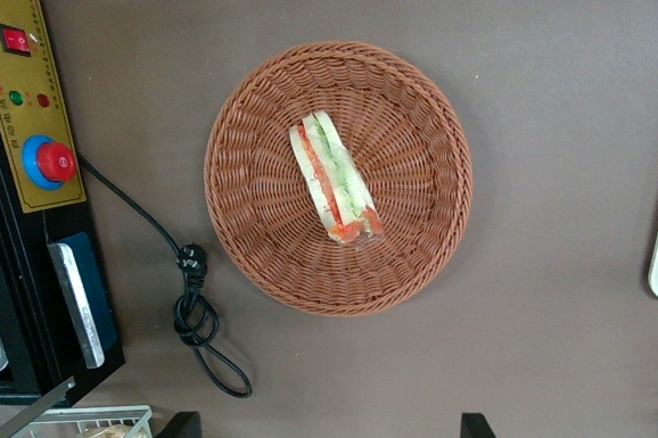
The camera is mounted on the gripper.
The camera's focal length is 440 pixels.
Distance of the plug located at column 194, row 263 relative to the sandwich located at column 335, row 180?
~22.6 centimetres
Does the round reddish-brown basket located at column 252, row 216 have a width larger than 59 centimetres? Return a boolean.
false
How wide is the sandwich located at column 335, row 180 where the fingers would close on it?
~5.3 centimetres
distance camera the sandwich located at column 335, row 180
~43.8 centimetres
